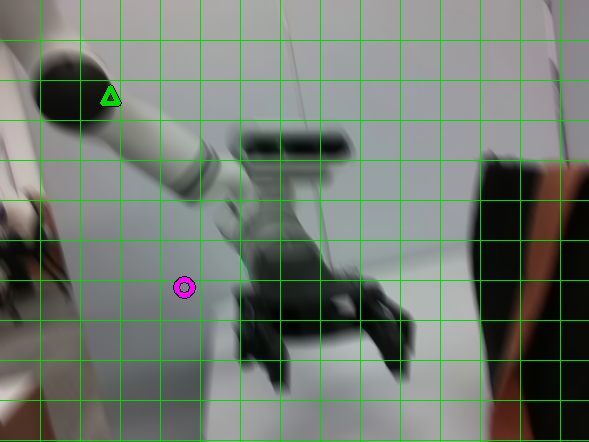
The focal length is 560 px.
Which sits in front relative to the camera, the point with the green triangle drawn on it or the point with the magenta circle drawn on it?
The point with the green triangle drawn on it

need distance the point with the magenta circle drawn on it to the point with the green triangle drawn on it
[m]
~0.44 meters

